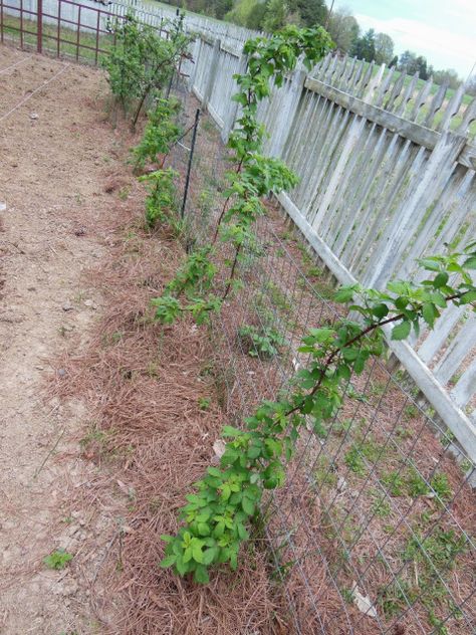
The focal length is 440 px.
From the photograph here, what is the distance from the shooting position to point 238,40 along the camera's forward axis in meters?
8.69

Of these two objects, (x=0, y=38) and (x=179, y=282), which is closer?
(x=179, y=282)

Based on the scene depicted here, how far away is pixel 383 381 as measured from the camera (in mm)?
3422

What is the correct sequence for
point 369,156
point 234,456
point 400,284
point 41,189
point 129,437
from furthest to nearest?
point 41,189
point 369,156
point 129,437
point 234,456
point 400,284

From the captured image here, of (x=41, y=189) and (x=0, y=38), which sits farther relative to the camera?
(x=0, y=38)

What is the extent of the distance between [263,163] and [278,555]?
222 centimetres

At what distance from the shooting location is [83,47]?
12.3m

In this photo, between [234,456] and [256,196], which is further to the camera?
[256,196]

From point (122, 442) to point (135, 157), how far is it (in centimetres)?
463

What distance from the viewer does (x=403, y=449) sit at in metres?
2.89

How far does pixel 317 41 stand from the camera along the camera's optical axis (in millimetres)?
3291

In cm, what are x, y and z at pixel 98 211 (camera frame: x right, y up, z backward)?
(-151, 115, -480)

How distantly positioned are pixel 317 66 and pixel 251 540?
5.33 m

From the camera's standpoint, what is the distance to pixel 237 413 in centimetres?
271

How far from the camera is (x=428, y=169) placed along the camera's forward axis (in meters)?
3.21

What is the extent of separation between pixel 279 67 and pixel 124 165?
11.3 ft

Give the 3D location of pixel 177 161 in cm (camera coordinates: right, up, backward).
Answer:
(-81, 208, -590)

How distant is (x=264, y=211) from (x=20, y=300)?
191 cm

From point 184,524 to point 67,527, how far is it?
21.3 inches

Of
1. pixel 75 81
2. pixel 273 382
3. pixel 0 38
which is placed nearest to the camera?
pixel 273 382

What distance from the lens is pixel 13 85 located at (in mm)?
7984

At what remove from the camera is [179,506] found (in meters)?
2.18

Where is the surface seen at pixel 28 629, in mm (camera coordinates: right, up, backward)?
(-813, -1211, -1719)
